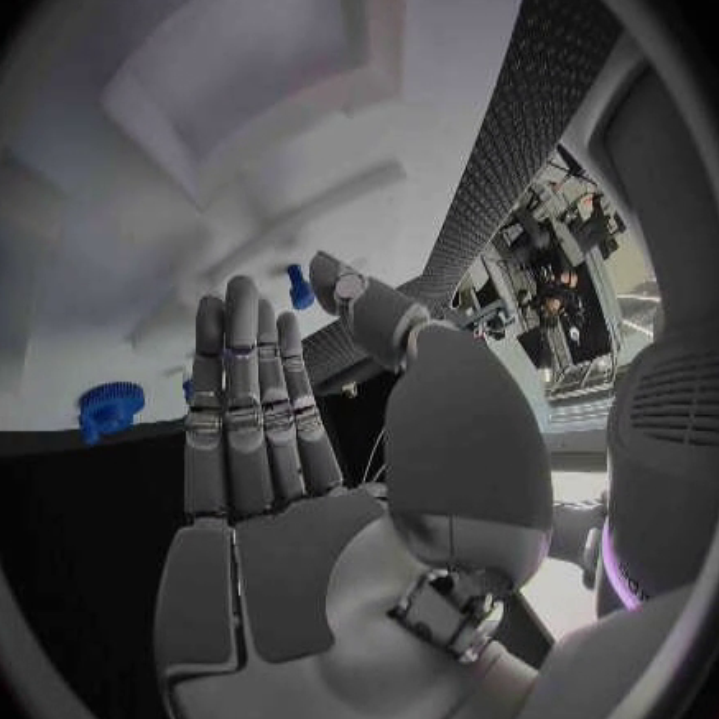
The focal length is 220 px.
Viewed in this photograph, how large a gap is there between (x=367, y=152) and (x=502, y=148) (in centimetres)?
10.9

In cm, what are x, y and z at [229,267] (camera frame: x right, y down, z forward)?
(-6.6, -3.8, 9.7)

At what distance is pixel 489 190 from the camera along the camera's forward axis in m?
0.150

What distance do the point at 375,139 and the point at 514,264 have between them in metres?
2.710

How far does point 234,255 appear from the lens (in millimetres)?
93

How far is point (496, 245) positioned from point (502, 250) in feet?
0.289

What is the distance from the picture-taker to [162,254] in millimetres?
66

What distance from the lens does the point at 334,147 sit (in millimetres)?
71

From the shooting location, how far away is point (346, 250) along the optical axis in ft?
0.436

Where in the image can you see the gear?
(111,408)

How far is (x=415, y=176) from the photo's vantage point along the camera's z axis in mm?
105

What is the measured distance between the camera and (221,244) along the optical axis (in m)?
0.083

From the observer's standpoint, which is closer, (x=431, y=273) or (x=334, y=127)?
(x=334, y=127)

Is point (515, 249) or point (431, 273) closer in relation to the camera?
point (431, 273)

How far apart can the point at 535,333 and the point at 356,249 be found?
302.2 cm

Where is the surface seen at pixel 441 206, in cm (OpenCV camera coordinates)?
(6.1, -9.0, 14.2)

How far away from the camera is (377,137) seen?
0.074m

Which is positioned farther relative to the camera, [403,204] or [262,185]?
[403,204]
